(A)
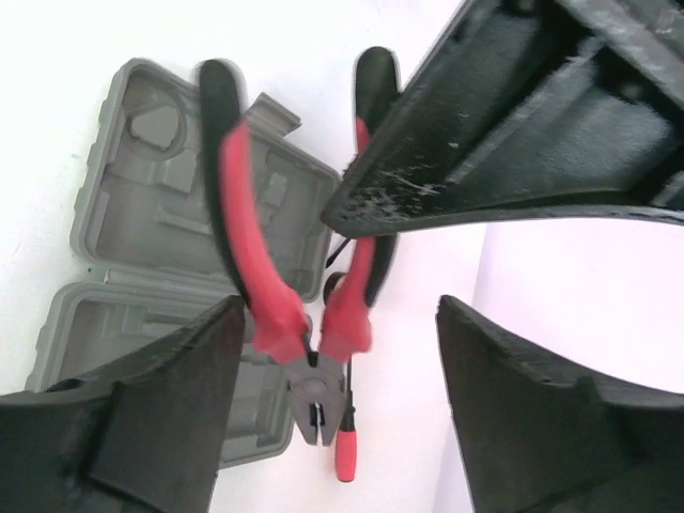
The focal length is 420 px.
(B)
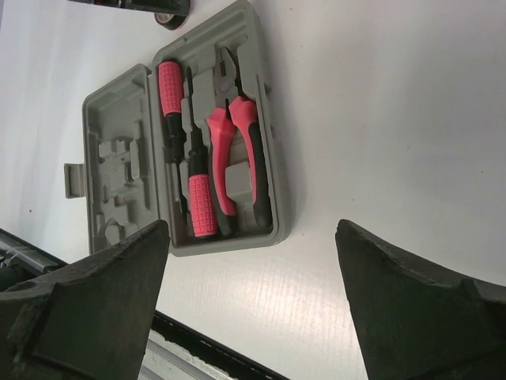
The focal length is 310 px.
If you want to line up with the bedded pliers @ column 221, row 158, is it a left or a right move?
Left.

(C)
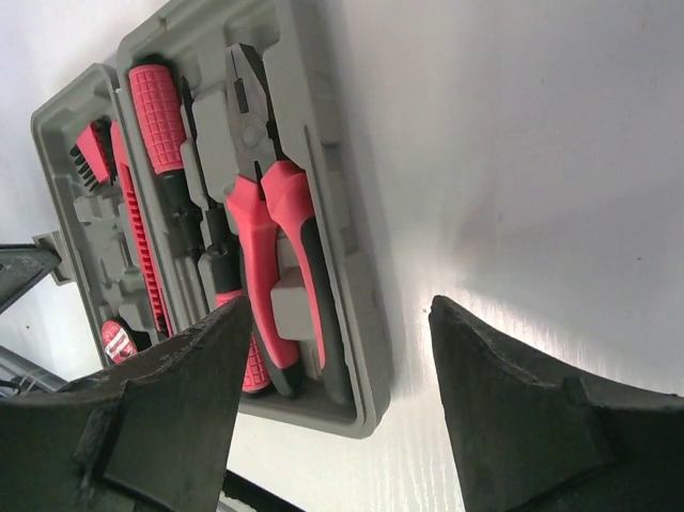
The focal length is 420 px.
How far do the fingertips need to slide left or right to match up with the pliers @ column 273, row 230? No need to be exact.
30 mm to the left.

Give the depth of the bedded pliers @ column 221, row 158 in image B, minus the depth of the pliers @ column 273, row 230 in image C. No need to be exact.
72 mm.

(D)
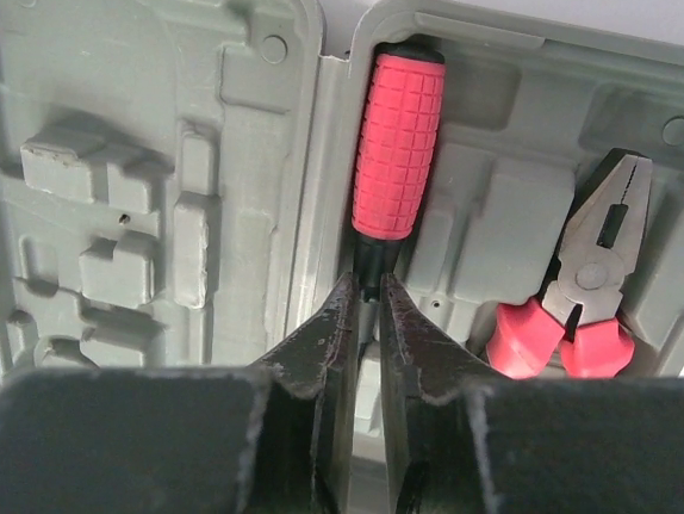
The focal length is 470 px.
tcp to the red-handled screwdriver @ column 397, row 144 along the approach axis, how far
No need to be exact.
14 mm.

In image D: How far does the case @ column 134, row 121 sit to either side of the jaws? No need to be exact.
80 mm to the left.

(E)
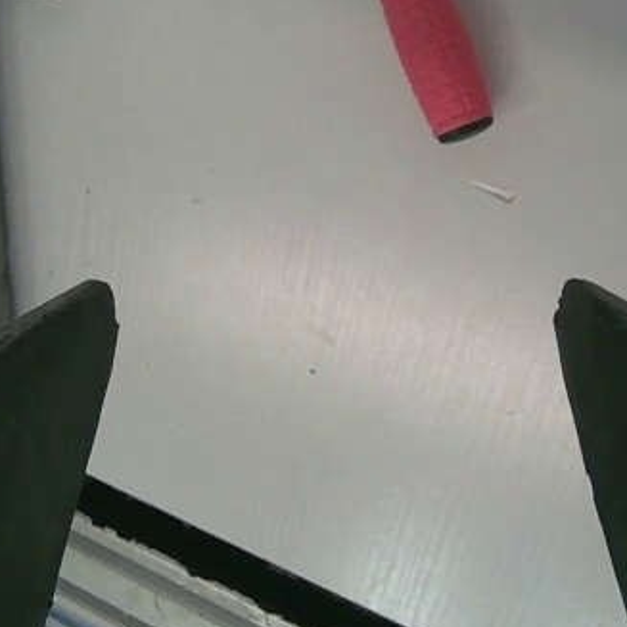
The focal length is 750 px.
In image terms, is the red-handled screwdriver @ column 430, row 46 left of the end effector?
No.

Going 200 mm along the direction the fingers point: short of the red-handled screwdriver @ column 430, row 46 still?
No.

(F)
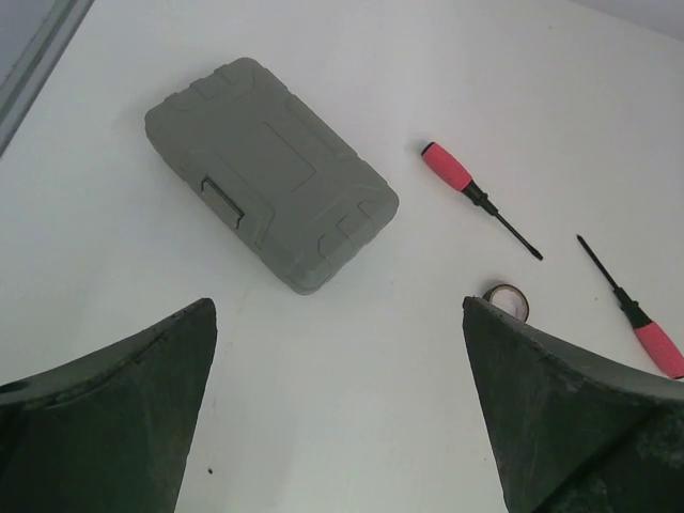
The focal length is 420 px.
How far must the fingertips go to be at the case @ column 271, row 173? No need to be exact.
210 mm.

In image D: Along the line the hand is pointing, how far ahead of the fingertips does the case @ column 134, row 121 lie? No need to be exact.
47 mm.

